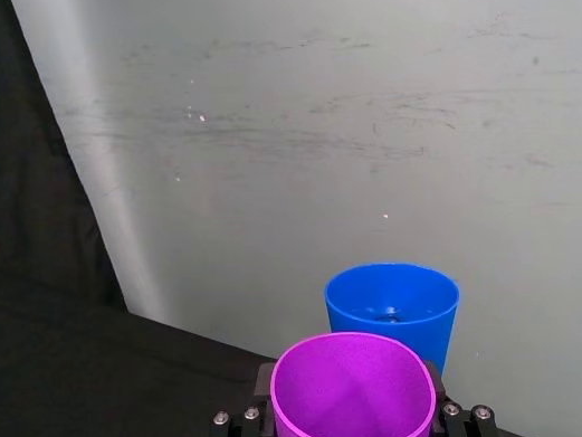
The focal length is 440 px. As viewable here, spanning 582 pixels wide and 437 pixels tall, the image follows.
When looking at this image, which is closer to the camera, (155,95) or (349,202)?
(349,202)

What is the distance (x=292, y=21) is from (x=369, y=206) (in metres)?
0.278

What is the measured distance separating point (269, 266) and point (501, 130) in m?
0.448

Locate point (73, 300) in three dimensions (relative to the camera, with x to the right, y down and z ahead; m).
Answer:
(-0.285, 0.107, 0.586)

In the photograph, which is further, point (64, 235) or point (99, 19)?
point (64, 235)

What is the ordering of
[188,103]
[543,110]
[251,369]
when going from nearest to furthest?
[251,369] → [543,110] → [188,103]

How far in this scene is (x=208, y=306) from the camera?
0.947 metres

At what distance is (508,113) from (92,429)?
54.4cm

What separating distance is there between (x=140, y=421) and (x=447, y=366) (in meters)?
0.499

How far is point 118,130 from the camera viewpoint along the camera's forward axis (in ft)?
2.832

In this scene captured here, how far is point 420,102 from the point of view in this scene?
0.559m

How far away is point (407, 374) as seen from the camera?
0.137 m

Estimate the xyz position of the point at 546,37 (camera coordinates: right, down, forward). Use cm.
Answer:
(27.7, -19.6, 46.5)

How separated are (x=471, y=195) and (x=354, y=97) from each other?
204 millimetres

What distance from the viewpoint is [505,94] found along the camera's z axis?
1.660 feet

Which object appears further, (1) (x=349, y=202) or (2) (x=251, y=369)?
(1) (x=349, y=202)

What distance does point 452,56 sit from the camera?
521mm

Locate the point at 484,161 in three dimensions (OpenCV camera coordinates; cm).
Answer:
(24.4, -7.2, 54.5)

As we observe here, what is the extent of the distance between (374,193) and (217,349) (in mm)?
320

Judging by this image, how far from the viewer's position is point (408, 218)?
0.627 metres

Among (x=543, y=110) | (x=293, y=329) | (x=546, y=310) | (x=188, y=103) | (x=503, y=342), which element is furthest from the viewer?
(x=293, y=329)

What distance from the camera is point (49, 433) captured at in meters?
0.381

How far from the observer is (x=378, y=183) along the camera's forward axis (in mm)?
631
